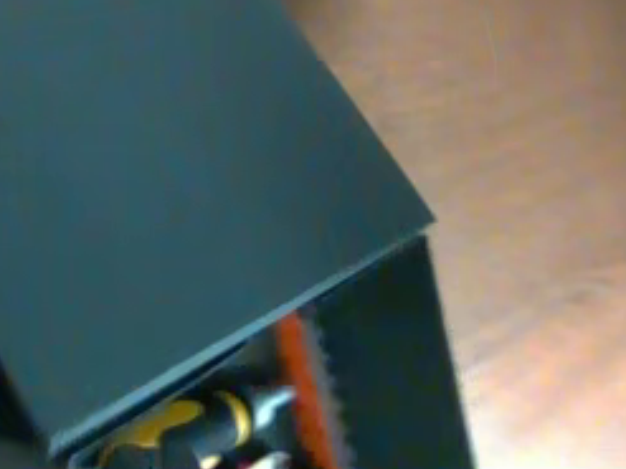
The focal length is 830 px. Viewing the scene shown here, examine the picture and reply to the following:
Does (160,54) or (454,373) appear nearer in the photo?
(160,54)

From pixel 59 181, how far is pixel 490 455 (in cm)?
39.8

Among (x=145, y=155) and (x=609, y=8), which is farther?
(x=609, y=8)

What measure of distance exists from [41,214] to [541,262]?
46.0cm

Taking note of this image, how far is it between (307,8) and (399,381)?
7.53 inches

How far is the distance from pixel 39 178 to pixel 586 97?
0.553 meters

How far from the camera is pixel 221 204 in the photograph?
0.275 meters

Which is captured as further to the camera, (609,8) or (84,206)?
(609,8)

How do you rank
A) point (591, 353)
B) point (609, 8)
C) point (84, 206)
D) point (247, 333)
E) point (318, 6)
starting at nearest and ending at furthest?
point (84, 206) → point (247, 333) → point (318, 6) → point (591, 353) → point (609, 8)

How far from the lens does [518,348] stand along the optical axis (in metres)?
0.589

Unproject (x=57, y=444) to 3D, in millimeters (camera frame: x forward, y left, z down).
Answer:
(209, 67, 55)

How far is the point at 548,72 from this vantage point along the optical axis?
642 millimetres

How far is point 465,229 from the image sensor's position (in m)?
0.539

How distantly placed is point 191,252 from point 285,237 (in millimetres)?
43

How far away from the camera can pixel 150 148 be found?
266 millimetres

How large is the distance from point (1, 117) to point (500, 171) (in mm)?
409

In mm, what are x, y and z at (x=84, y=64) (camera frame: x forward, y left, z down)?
(265, 76, -57)

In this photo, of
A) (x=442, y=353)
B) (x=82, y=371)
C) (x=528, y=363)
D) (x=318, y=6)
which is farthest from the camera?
(x=528, y=363)

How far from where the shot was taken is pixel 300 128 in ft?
1.064

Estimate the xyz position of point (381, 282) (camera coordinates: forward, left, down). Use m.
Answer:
(0.370, -0.027, 0.020)

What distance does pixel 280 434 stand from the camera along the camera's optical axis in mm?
391

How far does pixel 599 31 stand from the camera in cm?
72.0

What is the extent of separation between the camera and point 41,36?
25.8 cm
